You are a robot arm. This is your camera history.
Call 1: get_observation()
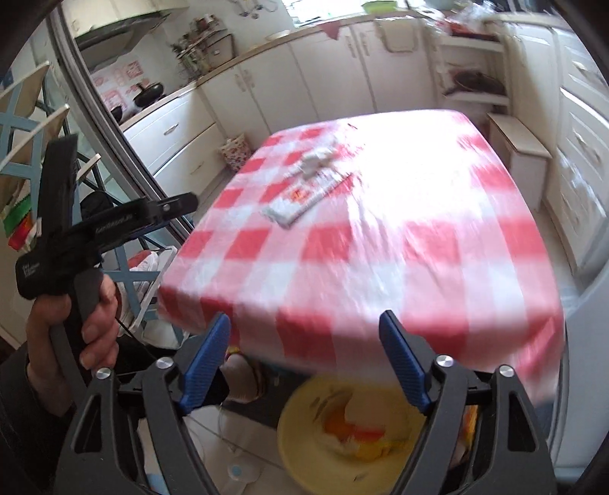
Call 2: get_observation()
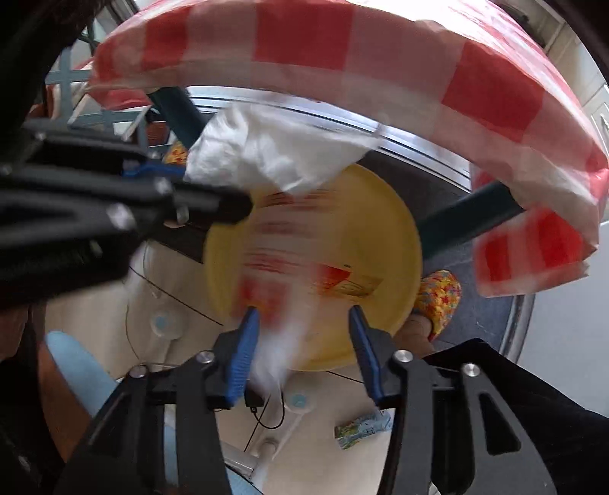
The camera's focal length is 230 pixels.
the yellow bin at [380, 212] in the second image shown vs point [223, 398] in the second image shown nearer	point [223, 398] in the second image shown
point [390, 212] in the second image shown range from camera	23.1 cm
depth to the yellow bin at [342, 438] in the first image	34.7 cm
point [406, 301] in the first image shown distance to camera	17.3 cm
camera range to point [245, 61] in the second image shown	9.4 cm
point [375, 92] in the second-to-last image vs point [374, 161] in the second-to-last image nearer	point [374, 161] in the second-to-last image
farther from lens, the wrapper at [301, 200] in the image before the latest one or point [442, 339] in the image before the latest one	the wrapper at [301, 200] in the image before the latest one
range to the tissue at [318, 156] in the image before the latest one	35.0 cm
